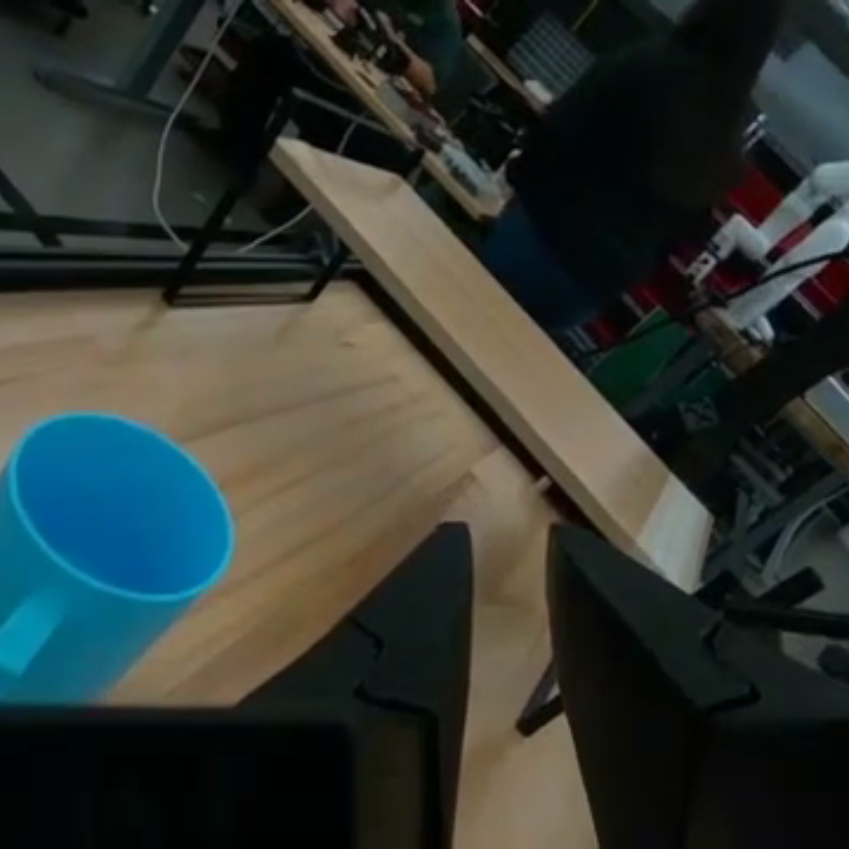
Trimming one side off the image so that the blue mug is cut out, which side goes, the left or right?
left

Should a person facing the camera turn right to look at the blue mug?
yes

